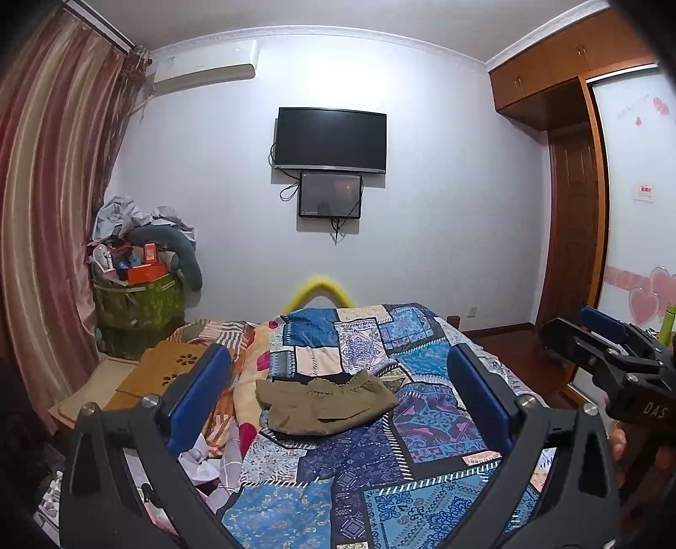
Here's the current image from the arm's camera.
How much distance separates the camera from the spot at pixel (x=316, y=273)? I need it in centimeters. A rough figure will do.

It's about 176 centimeters away.

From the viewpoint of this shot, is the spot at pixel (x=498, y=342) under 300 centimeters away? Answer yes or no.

yes

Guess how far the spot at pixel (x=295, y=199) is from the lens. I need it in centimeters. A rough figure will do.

Estimated at 165 centimeters.

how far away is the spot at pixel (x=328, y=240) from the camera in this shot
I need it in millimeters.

Approximately 1727 millimeters.

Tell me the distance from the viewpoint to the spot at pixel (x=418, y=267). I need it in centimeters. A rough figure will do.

Approximately 185 centimeters.

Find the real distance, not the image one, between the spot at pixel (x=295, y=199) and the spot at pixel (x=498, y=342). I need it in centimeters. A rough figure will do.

approx 206 centimeters

